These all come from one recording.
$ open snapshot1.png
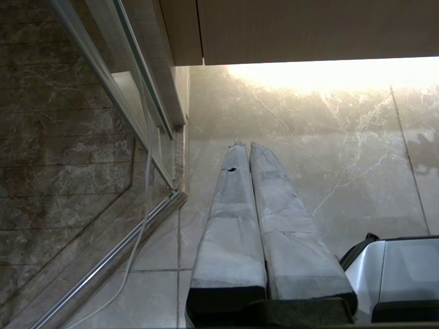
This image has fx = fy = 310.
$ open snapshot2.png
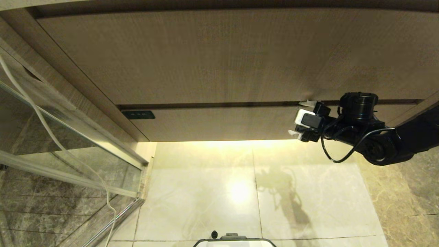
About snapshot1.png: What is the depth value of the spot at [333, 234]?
It's about 71.2cm away.
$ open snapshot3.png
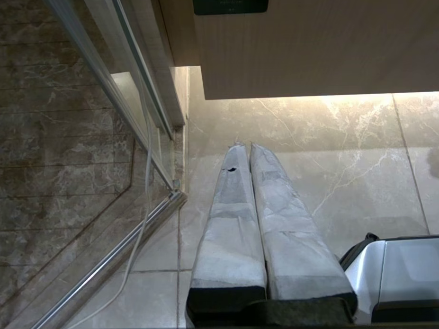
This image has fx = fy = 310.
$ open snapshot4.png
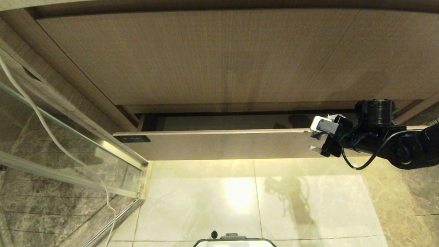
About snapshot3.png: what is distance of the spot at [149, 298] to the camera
About 65.9cm from the camera.
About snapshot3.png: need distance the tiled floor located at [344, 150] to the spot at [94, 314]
It's about 70.0cm.
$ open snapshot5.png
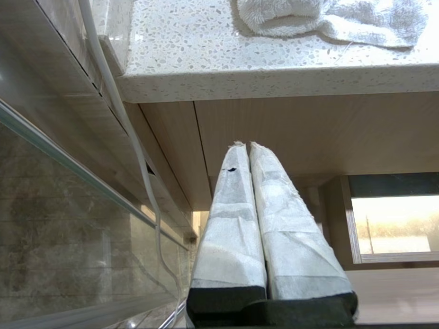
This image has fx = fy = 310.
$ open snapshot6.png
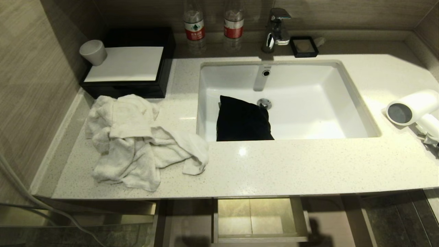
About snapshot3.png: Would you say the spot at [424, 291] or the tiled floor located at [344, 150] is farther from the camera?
The farther one is the tiled floor located at [344, 150].
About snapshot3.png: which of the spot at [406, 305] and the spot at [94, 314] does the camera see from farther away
The spot at [94, 314] is further away.
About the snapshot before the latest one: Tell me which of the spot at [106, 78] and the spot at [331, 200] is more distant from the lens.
The more distant is the spot at [331, 200].
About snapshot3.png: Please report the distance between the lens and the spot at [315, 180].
Close to 76.1cm.
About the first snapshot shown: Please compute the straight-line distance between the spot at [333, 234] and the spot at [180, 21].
Straight line: 55.9cm.
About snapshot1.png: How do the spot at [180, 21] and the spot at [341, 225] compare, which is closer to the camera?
That would be the spot at [180, 21].
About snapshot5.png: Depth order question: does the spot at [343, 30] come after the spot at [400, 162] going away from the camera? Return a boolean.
False
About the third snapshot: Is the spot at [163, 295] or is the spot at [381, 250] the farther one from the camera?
The spot at [163, 295] is further away.
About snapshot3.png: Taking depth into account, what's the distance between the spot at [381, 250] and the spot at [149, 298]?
Around 47.3cm.
